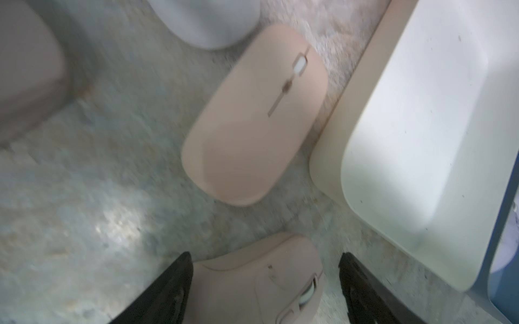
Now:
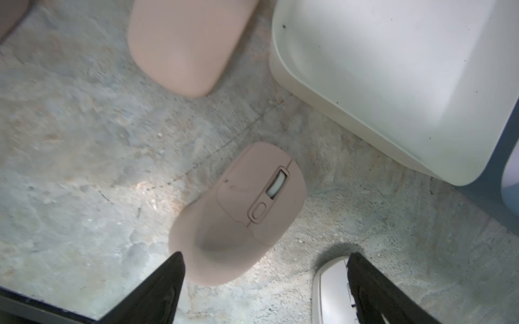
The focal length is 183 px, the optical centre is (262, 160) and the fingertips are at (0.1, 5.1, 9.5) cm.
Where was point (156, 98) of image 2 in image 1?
[195, 201]
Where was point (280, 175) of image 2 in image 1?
[312, 285]
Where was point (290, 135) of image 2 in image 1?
[320, 233]
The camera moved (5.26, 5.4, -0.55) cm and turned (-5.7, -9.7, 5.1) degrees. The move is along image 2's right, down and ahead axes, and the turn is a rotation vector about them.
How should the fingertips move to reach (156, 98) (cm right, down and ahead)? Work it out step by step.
In image 1: (195, 201)
Lens distortion: small
Corrected for the turn = (195, 201) rotated by (5.7, 9.7, -5.1) degrees = (232, 185)
Disparity in y = 185 - 98 = 87 px
Pixels from centre = 185 - 160 = 25 px
Depth = (focal length * move down - pixels from centre * move ahead) / disparity = (183 * 5.4 - 25 * (-0.55)) / 87 = (988.2 - (-13.75)) / 87 = 1001.95 / 87 = 11.5 cm
Right of the camera ~ -6.7 cm
Down from the camera ~ -3.6 cm
Offset = (right, down, depth) - fingertips = (-6.7, -3.6, 11.5) - (0.1, 5.1, 9.5) = (-6.8, -8.7, 2.0) cm
Between the fingers? no
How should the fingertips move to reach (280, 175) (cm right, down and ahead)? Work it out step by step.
In image 1: (312, 285)
Lens distortion: small
Corrected for the turn = (312, 285) rotated by (5.7, 9.7, -5.1) degrees = (353, 261)
Disparity in y = 261 - 175 = 86 px
Pixels from centre = 261 - 160 = 101 px
Depth = (focal length * move down - pixels from centre * move ahead) / disparity = (183 * 5.4 - 101 * (-0.55)) / 86 = (988.2 - (-55.55)) / 86 = 1043.75 / 86 = 12.1 cm
Right of the camera = (x - centre x) * depth / focal length = (280 - 262) * 12.1 / 183 = 1.2 cm
Down from the camera = (y - centre y) * depth / focal length = (175 - 160) * 12.1 / 183 = 1.0 cm
Offset = (right, down, depth) - fingertips = (1.2, 1.0, 12.1) - (0.1, 5.1, 9.5) = (1.1, -4.1, 2.6) cm
Between the fingers? no
